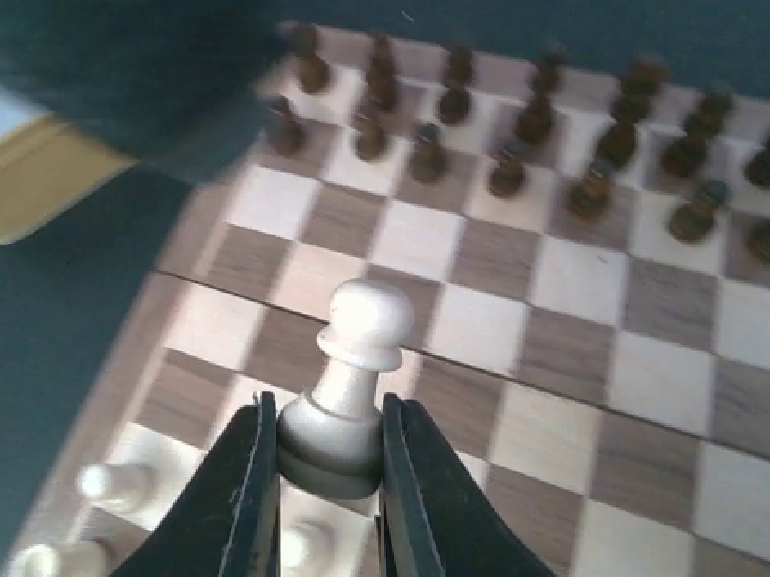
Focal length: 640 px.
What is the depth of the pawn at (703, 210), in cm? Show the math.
Real size ≈ 2.5 cm
Edges: (676, 237), (726, 188)
Size in the image = √((726 − 676)² + (237 − 188)²) = 70 px
Depth = focal length × real size ÷ size in the image = 640 × 2.5 ÷ 70 = 22.9 cm
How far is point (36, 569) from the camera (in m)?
0.186
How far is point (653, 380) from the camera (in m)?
0.212
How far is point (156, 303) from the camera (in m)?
0.255
